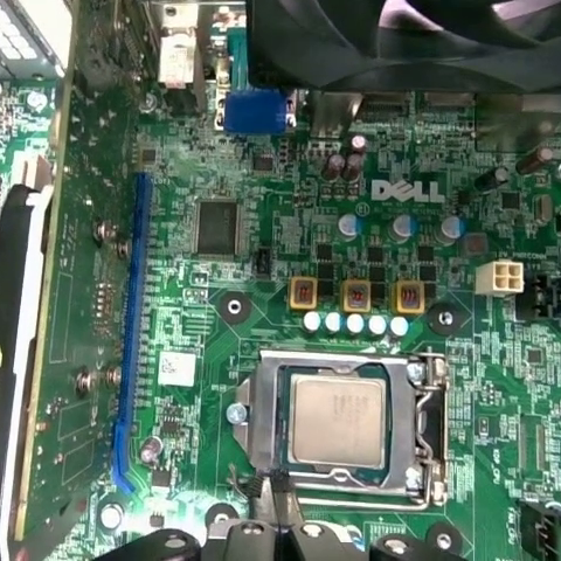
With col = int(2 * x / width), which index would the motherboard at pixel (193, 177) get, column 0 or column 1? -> Column 0
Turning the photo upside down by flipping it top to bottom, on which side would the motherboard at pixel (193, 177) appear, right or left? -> Left
